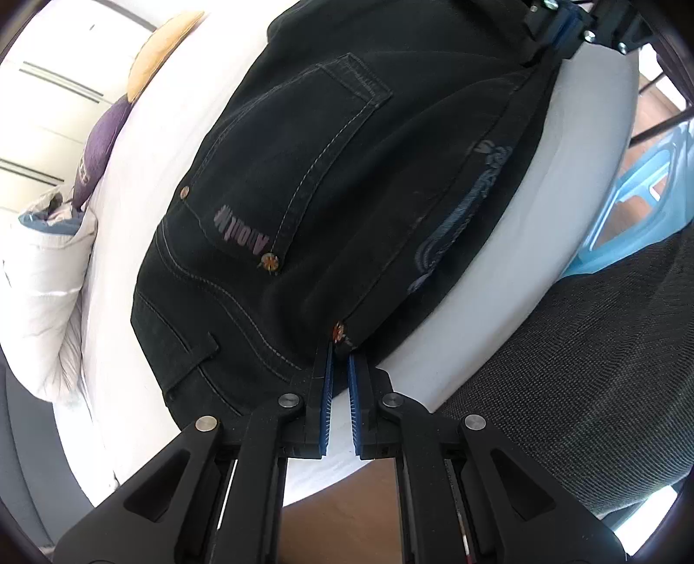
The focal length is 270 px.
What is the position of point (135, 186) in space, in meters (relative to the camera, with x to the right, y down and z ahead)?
(-0.382, -0.183, 0.366)

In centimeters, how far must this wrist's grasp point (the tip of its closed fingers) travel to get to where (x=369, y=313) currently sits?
2.5

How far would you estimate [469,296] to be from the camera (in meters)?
0.135

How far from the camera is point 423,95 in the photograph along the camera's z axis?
13.1 cm

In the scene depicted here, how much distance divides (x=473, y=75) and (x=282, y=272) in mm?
189

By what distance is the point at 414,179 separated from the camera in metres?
0.128

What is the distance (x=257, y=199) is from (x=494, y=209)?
0.139 metres

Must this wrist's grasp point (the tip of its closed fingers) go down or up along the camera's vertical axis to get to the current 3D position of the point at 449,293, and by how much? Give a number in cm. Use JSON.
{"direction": "up", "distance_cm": 3.0}

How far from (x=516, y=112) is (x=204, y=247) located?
0.729 ft

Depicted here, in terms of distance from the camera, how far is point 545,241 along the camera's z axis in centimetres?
11.8

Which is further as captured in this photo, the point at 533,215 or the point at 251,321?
the point at 251,321

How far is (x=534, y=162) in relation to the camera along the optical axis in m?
0.113

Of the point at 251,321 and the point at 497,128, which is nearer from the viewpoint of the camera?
the point at 497,128

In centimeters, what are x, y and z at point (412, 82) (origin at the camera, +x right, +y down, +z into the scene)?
(4.7, -13.2, 13.2)

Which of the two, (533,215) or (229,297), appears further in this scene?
(229,297)

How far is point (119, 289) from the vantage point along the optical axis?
1.108 feet

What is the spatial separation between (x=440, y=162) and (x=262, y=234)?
113mm

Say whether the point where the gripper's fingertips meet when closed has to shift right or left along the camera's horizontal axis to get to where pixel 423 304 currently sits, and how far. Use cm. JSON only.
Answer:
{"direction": "right", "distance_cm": 4.4}

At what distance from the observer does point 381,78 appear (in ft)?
0.452

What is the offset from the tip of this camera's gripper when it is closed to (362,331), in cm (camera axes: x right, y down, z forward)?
(1.1, -1.1, 0.3)

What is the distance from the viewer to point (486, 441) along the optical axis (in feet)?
0.195

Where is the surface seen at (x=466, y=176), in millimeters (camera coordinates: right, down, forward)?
(62, -53, 113)

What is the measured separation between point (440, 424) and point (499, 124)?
14.7 centimetres

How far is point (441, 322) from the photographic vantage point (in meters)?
0.138

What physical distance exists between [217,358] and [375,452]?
0.147 m
